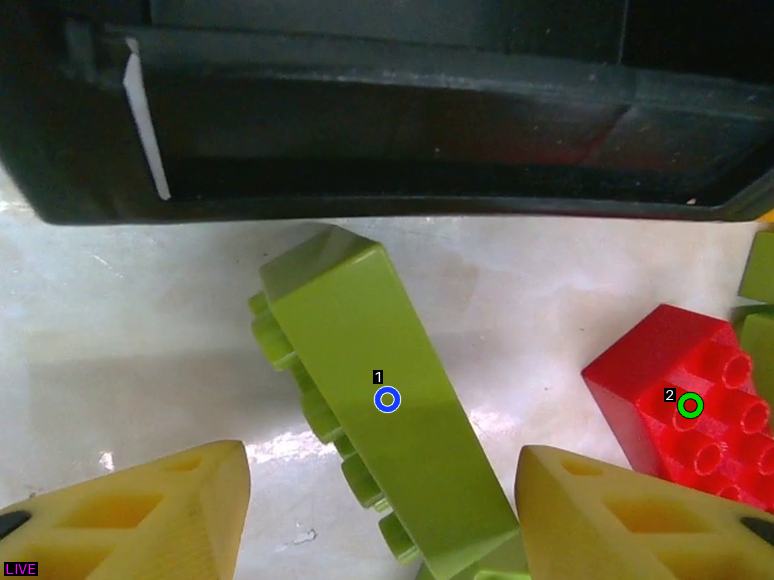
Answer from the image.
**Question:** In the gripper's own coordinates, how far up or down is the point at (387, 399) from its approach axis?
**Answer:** up by 0.9 inches

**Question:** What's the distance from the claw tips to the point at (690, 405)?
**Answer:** about 3.0 inches

